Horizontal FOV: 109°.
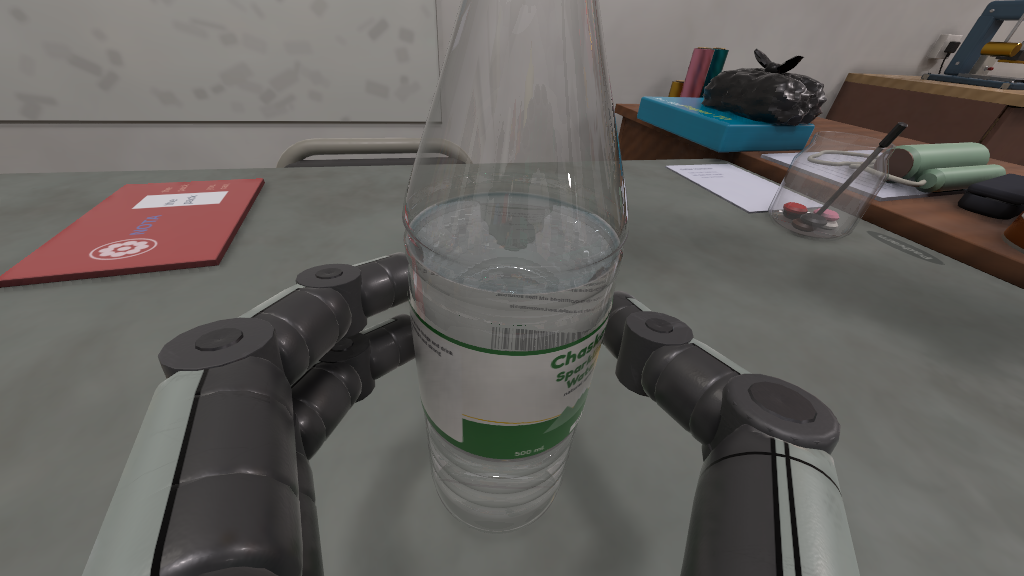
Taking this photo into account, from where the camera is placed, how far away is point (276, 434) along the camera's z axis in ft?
0.179

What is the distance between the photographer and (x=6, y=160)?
3.262ft

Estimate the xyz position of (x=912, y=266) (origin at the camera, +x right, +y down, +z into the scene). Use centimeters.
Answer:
(45.0, -2.4, 41.5)

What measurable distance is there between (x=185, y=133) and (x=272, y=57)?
343 mm

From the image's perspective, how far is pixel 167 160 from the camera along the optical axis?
108.8 cm

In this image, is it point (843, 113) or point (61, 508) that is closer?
point (61, 508)

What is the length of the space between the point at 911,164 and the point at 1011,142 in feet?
4.234

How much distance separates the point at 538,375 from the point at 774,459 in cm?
5.3

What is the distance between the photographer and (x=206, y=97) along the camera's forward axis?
40.35 inches

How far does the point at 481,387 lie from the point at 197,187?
54.6 cm

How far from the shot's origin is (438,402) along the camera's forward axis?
11.6 cm

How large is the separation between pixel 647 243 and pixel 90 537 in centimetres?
45.9

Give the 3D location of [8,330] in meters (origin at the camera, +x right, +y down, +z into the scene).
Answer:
(-0.354, 0.030, 0.259)

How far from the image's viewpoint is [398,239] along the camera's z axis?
0.397 meters

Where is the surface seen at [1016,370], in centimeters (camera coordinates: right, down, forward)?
(39.1, 6.4, 28.6)

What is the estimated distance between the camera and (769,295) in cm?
35.1

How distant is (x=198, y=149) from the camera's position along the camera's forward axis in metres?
1.092

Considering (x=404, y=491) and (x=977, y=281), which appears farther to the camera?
(x=977, y=281)

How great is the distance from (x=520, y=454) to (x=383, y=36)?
1.262 meters

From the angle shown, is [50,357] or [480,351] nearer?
[480,351]

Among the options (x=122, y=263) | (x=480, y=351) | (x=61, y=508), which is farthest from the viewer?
(x=122, y=263)

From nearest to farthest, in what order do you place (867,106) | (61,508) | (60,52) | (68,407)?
1. (61,508)
2. (68,407)
3. (60,52)
4. (867,106)

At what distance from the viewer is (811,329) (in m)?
0.312
